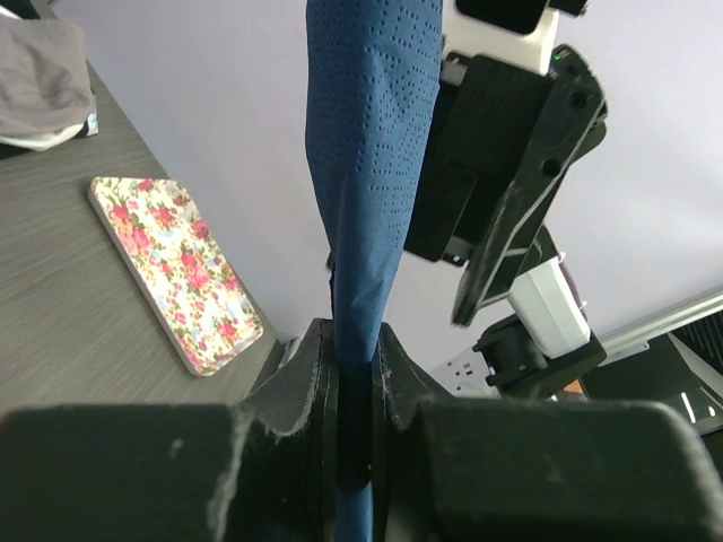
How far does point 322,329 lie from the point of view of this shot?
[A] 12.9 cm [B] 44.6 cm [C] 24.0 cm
A
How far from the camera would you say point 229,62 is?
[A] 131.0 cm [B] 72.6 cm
B
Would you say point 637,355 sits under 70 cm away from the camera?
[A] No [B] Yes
A
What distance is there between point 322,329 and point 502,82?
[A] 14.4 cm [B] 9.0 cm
A
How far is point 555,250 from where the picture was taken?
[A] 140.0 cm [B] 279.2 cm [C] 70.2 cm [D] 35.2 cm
D
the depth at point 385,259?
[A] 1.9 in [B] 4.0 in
B
